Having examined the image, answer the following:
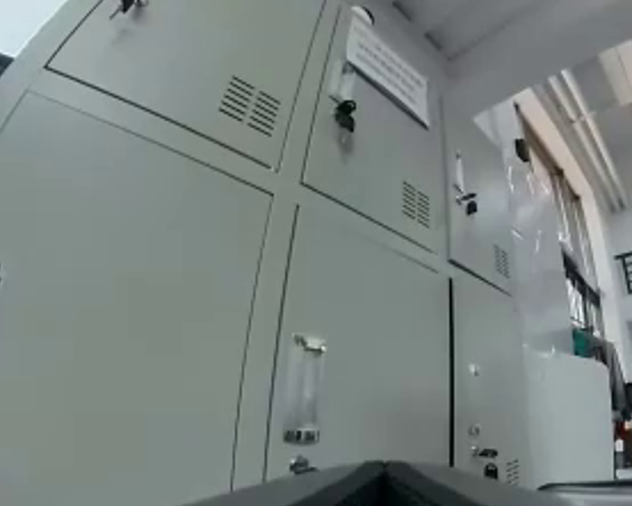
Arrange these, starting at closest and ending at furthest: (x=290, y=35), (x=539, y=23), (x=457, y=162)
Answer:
(x=290, y=35)
(x=457, y=162)
(x=539, y=23)

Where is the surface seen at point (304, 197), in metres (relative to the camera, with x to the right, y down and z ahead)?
(-0.014, -0.065, 0.409)

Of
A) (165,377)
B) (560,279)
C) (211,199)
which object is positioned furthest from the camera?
(560,279)

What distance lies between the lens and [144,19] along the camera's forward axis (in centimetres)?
35.1

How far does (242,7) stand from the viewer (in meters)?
0.440

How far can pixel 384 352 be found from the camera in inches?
16.01

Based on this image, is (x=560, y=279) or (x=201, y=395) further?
(x=560, y=279)

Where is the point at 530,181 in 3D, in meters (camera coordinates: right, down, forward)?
(0.693, -0.259, 0.993)

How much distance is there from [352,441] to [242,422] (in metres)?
0.129

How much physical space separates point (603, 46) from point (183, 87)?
176.4 centimetres

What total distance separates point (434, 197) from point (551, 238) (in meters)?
0.706

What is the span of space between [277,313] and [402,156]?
1.150 ft

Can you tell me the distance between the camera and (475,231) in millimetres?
626

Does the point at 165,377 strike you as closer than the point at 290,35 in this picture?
Yes

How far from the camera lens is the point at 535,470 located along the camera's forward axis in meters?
0.532

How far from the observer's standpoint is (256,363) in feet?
1.037

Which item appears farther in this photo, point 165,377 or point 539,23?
point 539,23

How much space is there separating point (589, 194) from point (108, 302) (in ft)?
20.298

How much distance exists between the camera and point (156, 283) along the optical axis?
29.0 centimetres

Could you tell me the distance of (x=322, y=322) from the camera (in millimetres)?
370

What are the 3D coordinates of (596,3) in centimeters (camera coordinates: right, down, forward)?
(111.2, -114.3, 102.0)

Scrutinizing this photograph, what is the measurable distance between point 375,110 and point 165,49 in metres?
0.319

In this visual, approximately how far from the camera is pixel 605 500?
84 millimetres
